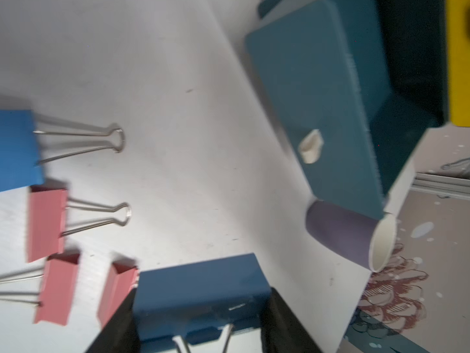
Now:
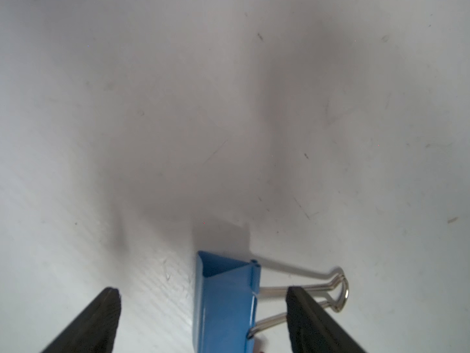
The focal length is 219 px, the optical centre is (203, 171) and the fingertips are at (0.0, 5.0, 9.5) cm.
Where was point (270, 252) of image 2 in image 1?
[54, 112]
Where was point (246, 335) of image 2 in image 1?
[36, 163]
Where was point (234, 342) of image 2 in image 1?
[22, 167]
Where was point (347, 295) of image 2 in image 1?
[126, 142]
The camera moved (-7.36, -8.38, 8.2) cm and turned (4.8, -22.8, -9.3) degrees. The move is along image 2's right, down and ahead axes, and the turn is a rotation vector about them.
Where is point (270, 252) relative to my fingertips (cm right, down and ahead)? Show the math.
In image 1: (54, 112)
Lens distortion: small
With the camera's turn undone = (54, 112) rotated by (-4.8, 22.8, 9.3) degrees = (168, 126)
Parallax in y = 126 - 252 = -126 px
Pixels from centre = 126 - 171 = -45 px
Depth = (focal length * move down - pixels from centre * move ahead) / parallax = (219 * (-8.38) - (-45) * 8.2) / (-126) = (-1835.22 - (-369)) / (-126) = -1466.22 / (-126) = 11.6 cm
Right of the camera ~ 3.6 cm
Down from the camera ~ 4.1 cm
Offset = (right, down, depth) - fingertips = (3.6, 4.1, 11.6) - (0.0, 5.0, 9.5) = (3.6, -0.9, 2.1) cm
Between the fingers? no
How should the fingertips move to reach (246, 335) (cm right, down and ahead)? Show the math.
In image 1: (36, 163)
Lens distortion: small
With the camera's turn undone = (36, 163) rotated by (-4.8, 22.8, 9.3) degrees = (148, 166)
Parallax in y = 166 - 335 = -169 px
Pixels from centre = 166 - 171 = -5 px
Depth = (focal length * move down - pixels from centre * move ahead) / parallax = (219 * (-8.38) - (-5) * 8.2) / (-169) = (-1835.22 - (-41)) / (-169) = -1794.22 / (-169) = 10.6 cm
Right of the camera ~ 2.1 cm
Down from the camera ~ 7.4 cm
Offset = (right, down, depth) - fingertips = (2.1, 7.4, 10.6) - (0.0, 5.0, 9.5) = (2.1, 2.4, 1.1) cm
Between the fingers? no
